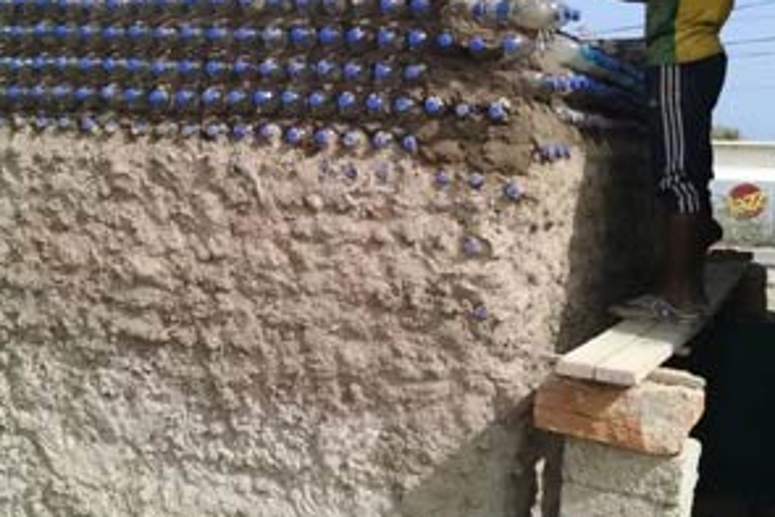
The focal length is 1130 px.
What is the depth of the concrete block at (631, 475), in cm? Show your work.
Edges: (561, 472), (698, 471)
Actual span: about 37.3 cm
Apparent span = sqrt((698 - 561)^2 + (472 - 471)^2) = 137 px
Depth = focal length * actual span / apparent span = 1130 * 37.3 / 137 = 307.7 cm
